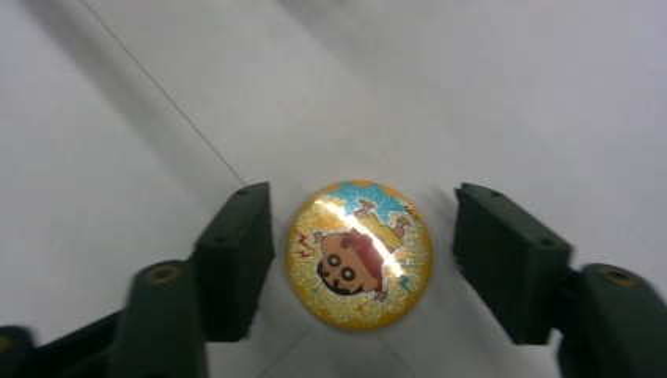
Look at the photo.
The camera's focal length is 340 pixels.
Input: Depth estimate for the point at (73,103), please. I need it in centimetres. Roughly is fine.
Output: 12 cm.
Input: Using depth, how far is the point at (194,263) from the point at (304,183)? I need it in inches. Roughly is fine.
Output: 2 in.
